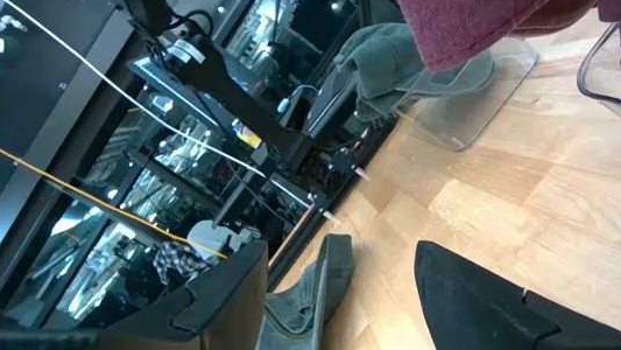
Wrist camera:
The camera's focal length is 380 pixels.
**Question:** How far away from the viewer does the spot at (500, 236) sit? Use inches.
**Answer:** 13.3 in

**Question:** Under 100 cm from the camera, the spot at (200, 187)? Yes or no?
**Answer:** no

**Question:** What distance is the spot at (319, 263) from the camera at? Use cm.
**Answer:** 54.2 cm

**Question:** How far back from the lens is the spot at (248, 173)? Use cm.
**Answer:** 141.1 cm

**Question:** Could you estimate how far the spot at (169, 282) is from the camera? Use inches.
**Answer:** 139.0 in

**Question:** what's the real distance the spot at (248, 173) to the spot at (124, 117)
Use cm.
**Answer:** 271.9 cm

